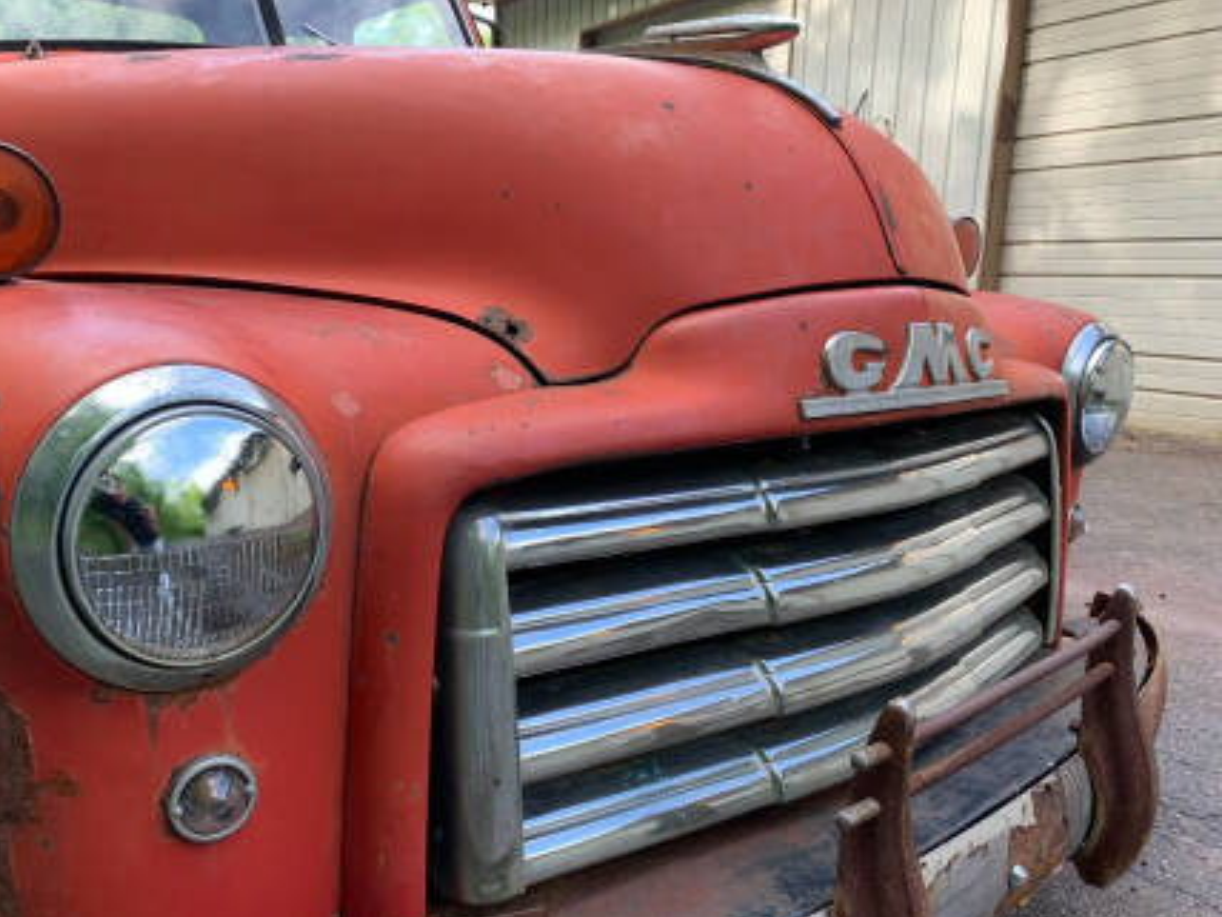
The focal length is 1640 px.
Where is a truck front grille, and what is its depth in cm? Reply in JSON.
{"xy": [723, 632], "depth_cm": 173.9}
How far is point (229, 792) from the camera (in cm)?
150.4
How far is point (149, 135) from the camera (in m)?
1.90
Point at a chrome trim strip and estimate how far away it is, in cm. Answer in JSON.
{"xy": [769, 498], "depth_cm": 174.7}
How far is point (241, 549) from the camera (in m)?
1.45
